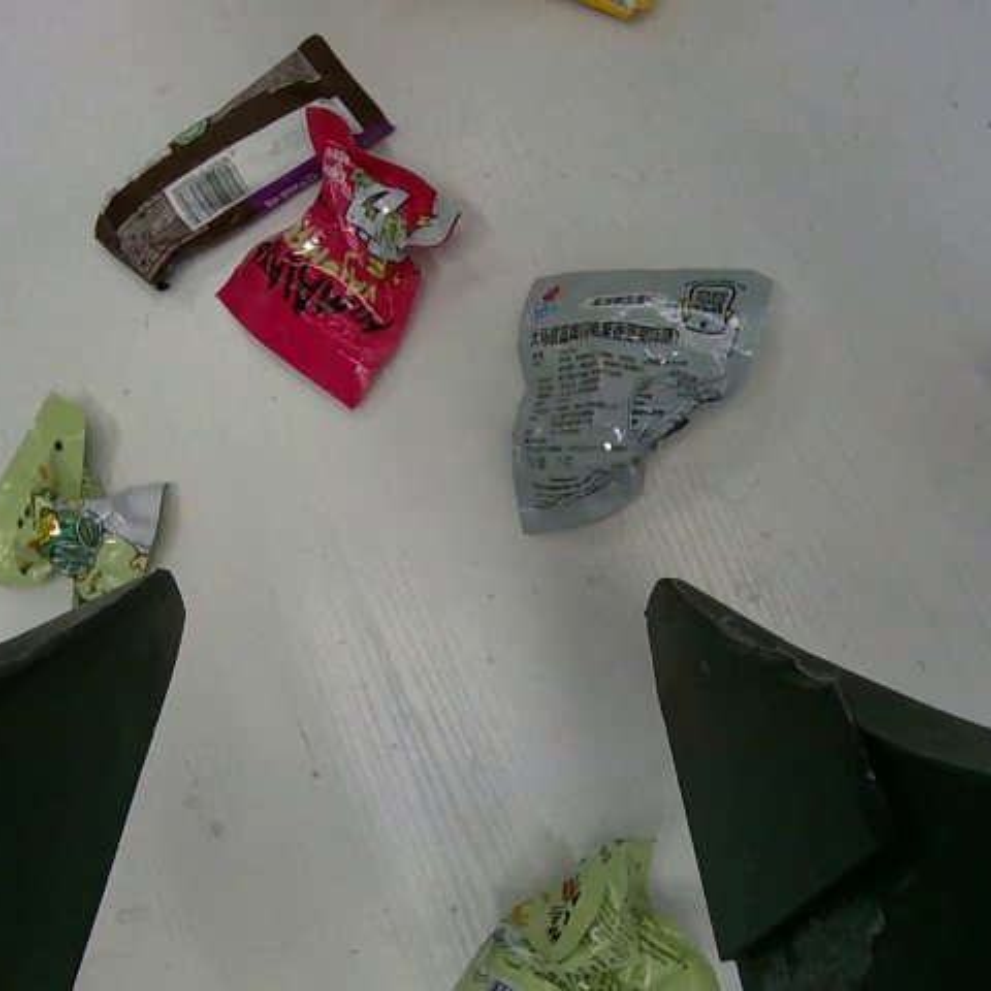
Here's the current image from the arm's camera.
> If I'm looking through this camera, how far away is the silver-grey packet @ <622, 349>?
Around 284 millimeters.
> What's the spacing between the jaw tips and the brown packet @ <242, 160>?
Around 260 millimeters.
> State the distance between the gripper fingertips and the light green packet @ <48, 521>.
Around 232 millimeters.
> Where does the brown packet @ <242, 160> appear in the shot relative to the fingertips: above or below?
Above.
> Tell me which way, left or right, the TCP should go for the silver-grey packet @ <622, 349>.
Right.
